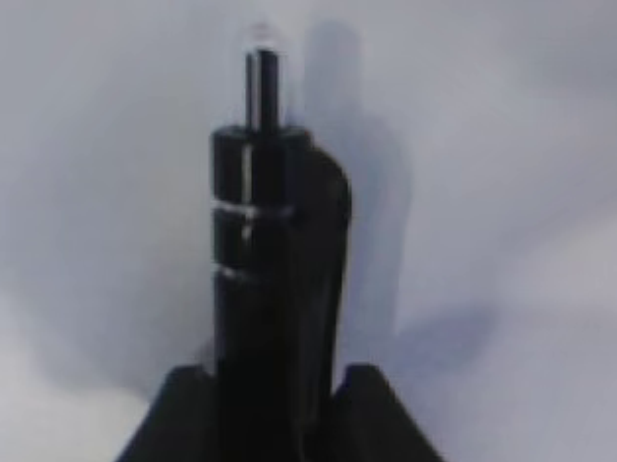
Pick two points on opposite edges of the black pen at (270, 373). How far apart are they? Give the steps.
Physical size ≈ 1.4 cm
Edge pixels: (212, 373), (330, 374)
Size in the image = √((330 - 212)² + (374 - 373)²) = 118 px
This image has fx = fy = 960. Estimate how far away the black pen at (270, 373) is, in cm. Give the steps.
Distance = focal length · physical size / size in the image = 960 · 1.4 / 118 = 11.4 cm
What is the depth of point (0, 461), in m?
0.133
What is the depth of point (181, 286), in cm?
12.8
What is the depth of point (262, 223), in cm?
10.5
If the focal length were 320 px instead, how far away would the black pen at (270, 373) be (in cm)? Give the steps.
Distance = focal length · physical size / size in the image = 320 · 1.4 / 118 = 3.8 cm
